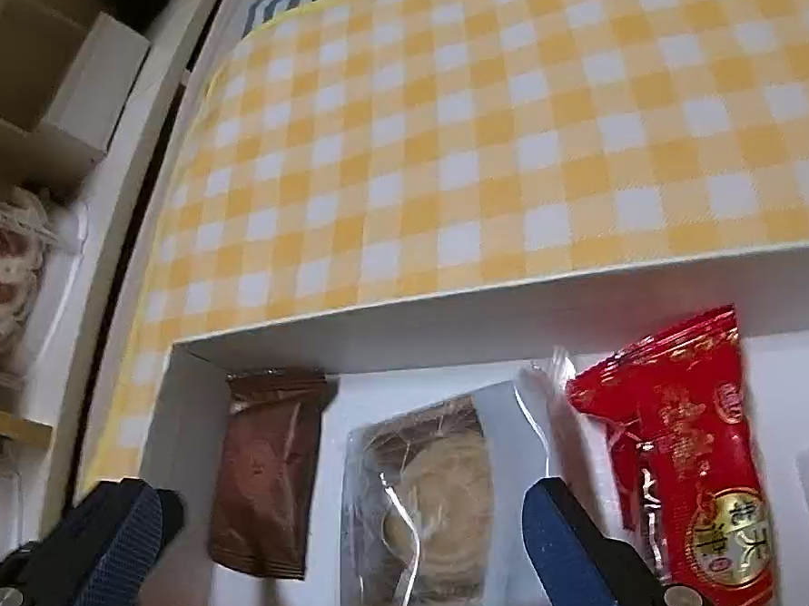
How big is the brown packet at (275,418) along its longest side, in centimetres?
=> around 9.2 cm
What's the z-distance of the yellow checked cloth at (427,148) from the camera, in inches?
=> around 10.1 in
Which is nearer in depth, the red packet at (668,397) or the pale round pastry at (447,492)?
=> the red packet
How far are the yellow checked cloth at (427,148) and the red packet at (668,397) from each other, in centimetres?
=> around 16.9 cm
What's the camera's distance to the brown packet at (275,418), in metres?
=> around 0.240 m
